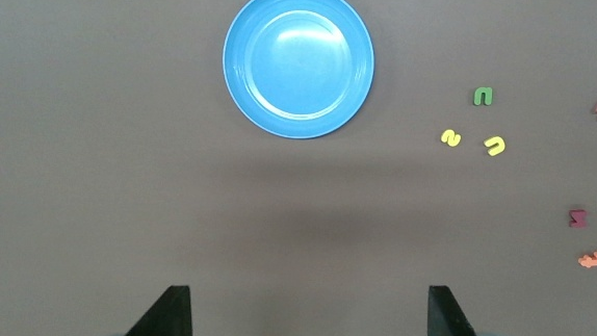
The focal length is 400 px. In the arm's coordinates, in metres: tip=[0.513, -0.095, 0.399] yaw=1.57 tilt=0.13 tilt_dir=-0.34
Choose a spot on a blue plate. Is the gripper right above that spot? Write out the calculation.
Blue plate: pixel (300, 61)
Going straight down, the gripper lands at: (340, 125)
Error right in the image ≈ -0.054 m
Error up in the image ≈ 0.088 m
Image right, in the arm's axes = (cos(yaw), sin(yaw)) = (cos(1.57), sin(1.57)) = (0.001, 1.000)
Image up, in the arm's axes = (-sin(yaw), cos(yaw)) = (-1.000, 0.001)
Move = error right · image right + error up · image up = -0.054 · (0.001, 1.000) + 0.088 · (-1.000, 0.001) = (-0.088, -0.054) m
New position = tip + move = (0.513, -0.095) + (-0.088, -0.054) = (0.425, -0.149) m
Distance to move = √((-0.088)² + (-0.054)²) = 0.103 m
Lined up (within 0.02 m)? 0.103 ≥ 0.02, so no
